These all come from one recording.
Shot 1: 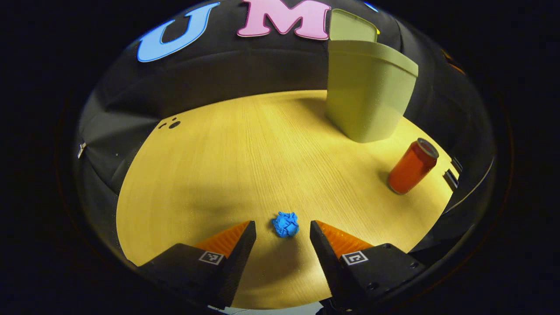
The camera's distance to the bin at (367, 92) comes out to 0.20 meters.
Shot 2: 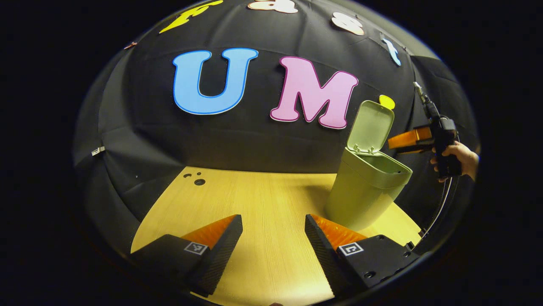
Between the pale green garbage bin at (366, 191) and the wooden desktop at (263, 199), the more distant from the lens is the wooden desktop.
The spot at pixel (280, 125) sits 0.52 meters from the camera.
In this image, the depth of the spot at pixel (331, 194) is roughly 0.45 meters.
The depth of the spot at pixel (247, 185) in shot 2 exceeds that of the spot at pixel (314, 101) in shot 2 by 0.10 meters.
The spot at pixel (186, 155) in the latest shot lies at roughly 0.56 meters from the camera.
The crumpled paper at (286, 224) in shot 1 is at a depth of 0.16 meters.
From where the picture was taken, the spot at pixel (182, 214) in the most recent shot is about 0.34 meters away.
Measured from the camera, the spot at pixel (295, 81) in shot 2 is 0.42 meters away.
